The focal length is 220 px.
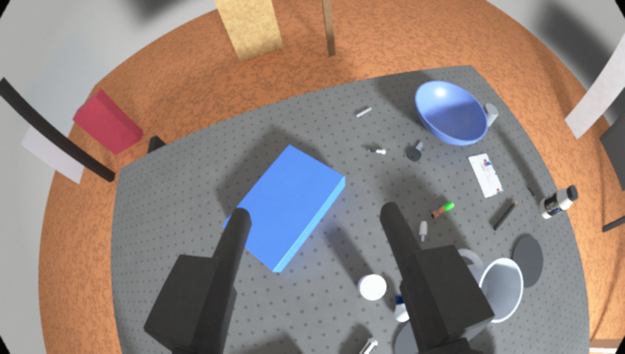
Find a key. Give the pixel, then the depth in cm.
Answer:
[415,153], 36.5 cm

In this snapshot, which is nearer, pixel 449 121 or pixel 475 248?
pixel 475 248

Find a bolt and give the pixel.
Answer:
(380, 151)

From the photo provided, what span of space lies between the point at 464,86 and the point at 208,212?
2.163ft

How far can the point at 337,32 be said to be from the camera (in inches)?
71.64

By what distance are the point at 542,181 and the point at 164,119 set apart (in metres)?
2.334

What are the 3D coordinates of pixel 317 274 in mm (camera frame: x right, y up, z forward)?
(7, -146, 303)

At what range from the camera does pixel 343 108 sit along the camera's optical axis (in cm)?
43.6

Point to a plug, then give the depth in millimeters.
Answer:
(423,230), 297 millimeters

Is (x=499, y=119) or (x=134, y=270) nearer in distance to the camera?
(x=134, y=270)

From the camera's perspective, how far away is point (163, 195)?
0.403 m

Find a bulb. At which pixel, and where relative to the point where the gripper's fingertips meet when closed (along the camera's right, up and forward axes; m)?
(400,309), offset (0.120, -0.160, 0.120)

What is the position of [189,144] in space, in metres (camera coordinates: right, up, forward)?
(-0.293, 0.078, 0.456)

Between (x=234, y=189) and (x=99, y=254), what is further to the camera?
(x=99, y=254)

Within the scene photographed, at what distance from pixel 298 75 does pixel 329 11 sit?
562 mm

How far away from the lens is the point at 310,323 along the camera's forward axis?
0.888 feet

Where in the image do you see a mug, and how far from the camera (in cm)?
[497, 283], 21.7 cm

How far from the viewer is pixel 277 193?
12.92 inches

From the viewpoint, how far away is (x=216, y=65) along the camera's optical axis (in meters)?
1.844

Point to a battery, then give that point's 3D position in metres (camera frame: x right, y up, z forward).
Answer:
(442, 209), at (0.211, -0.053, 0.307)

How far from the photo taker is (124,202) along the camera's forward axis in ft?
1.357

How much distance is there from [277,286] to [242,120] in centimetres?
34.9

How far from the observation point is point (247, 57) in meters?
1.758
